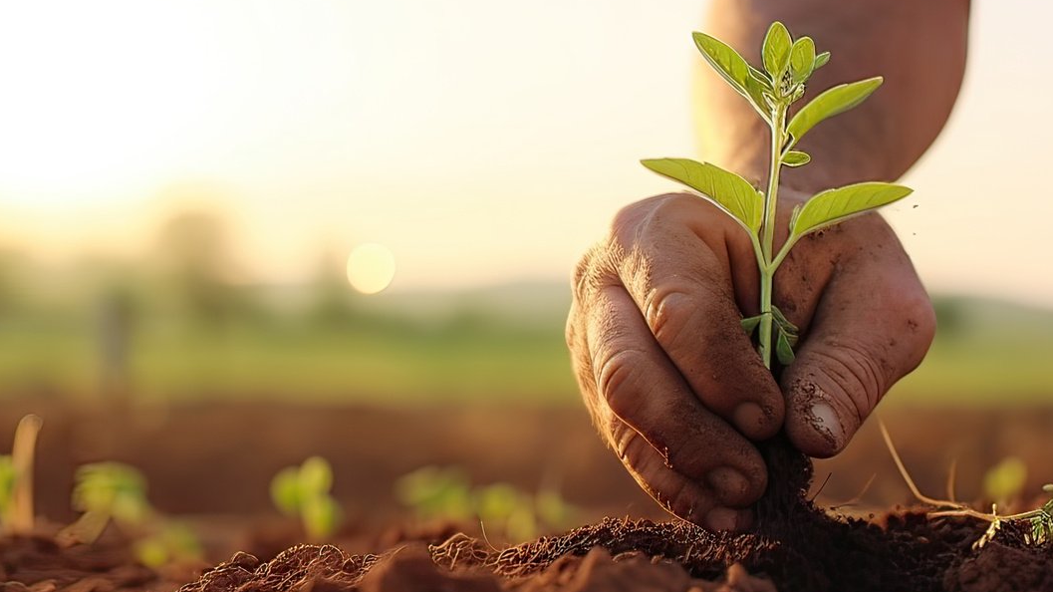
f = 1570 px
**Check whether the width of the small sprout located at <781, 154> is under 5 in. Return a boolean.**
True

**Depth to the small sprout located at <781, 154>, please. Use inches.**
The small sprout located at <781, 154> sits about 18.4 in away.

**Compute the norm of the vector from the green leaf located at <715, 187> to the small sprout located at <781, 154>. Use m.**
My estimate is 0.028 m.

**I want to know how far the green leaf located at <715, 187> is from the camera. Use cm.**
45.1 cm.

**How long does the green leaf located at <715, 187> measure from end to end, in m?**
Roughly 0.038 m.

